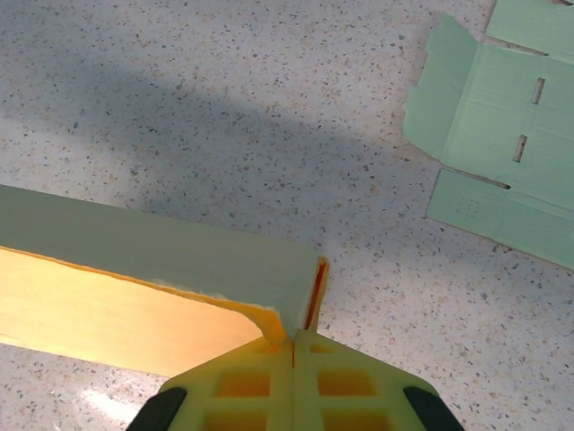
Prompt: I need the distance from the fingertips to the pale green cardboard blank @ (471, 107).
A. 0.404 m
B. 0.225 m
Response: B

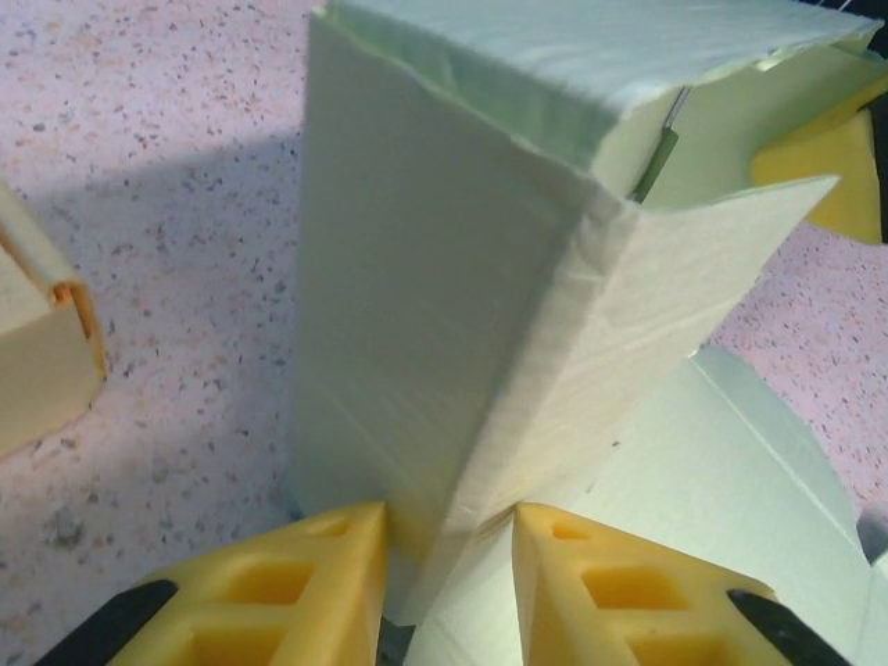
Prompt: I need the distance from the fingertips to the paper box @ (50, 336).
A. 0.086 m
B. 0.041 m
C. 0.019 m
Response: A

